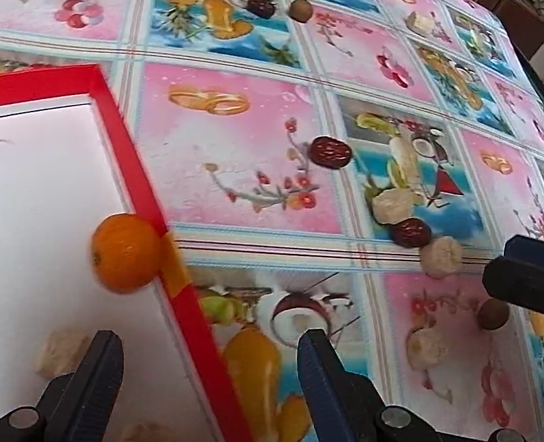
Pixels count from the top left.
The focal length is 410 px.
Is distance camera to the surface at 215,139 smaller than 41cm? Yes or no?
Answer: Yes.
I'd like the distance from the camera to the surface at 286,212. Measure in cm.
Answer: 23.5cm.
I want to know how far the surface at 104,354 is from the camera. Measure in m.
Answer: 0.095m.
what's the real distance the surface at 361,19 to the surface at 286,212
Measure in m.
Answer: 0.299m.
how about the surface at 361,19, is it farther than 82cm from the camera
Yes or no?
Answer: No.
